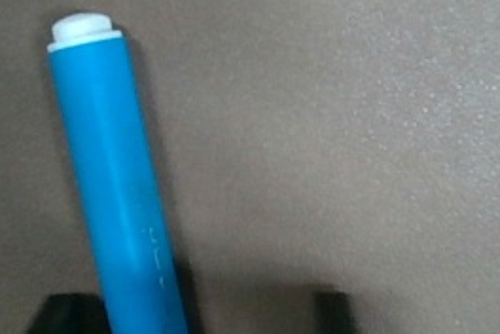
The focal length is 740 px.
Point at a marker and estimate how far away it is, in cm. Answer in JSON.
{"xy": [124, 213], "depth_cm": 13.9}
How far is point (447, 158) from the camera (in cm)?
15.2
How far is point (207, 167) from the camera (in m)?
0.152
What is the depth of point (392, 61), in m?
0.151
